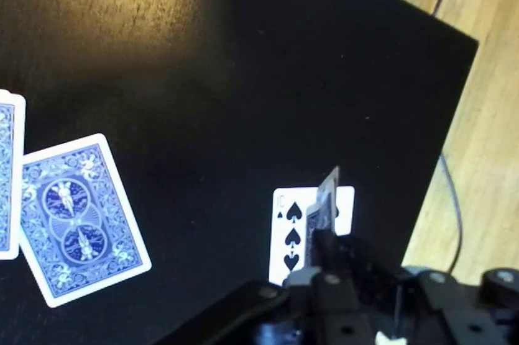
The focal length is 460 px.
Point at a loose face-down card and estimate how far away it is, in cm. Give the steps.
Position in the image: (82, 222)
Edges: (47, 148), (98, 289)
Span in the image = sqrt((98 - 47)^2 + (289 - 148)^2) = 150 px
True span ≈ 8.9 cm
Distance = focal length * true span / span in the image = 460 * 8.9 / 150 = 27.3 cm
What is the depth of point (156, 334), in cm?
29.8
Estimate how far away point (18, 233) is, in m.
0.256
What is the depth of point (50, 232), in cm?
26.2
